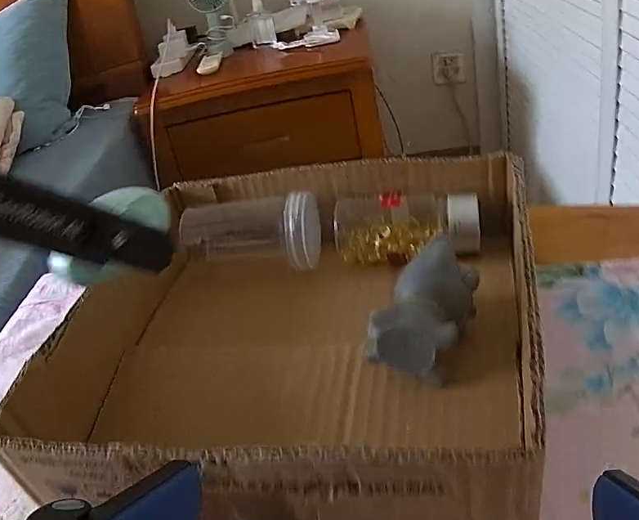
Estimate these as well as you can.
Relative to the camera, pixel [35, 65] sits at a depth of 113 cm.
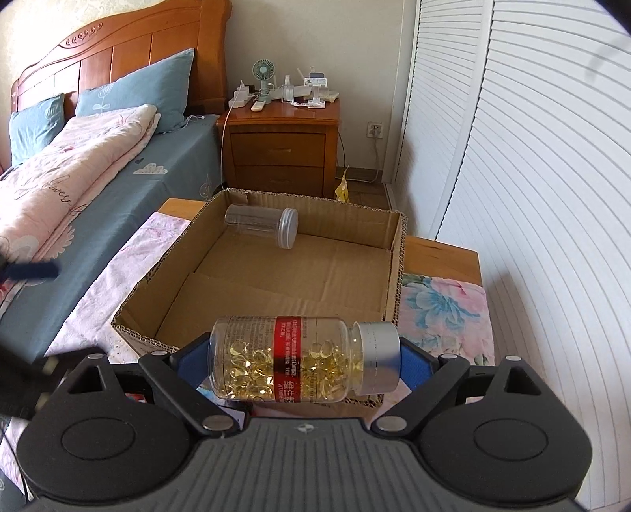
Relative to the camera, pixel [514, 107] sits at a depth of 37 cm.
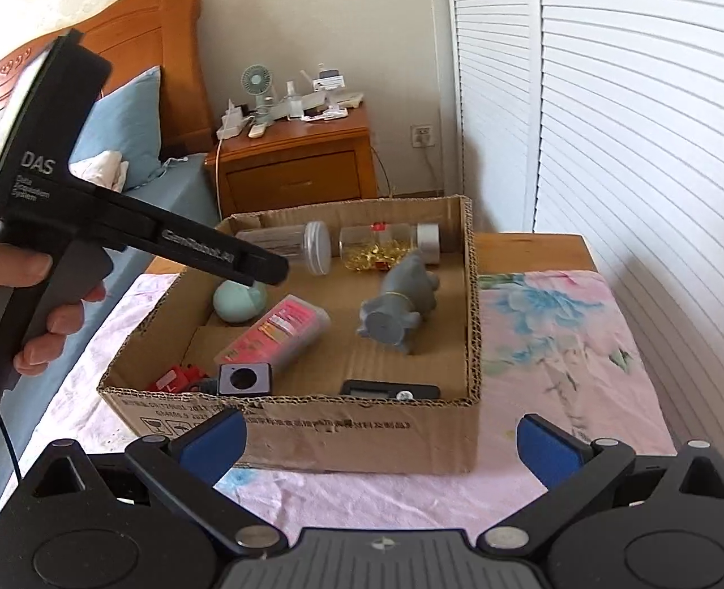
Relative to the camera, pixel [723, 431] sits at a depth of 29 cm.
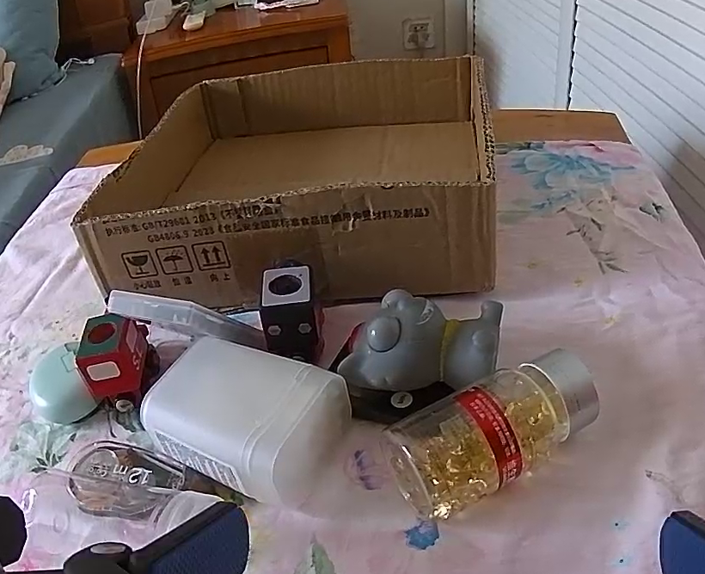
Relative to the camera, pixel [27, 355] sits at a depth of 40 cm.
